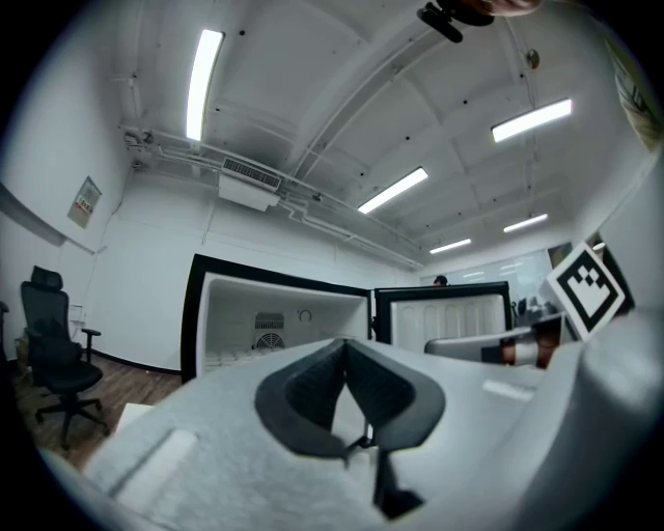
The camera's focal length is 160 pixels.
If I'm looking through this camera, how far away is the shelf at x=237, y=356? 12.5 in
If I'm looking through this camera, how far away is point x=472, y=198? 116.7 in
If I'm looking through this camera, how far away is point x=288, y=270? 110.9 in
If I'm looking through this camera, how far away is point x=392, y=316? 14.9 in
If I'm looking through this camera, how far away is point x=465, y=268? 164.5 in
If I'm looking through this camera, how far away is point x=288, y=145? 78.4 in
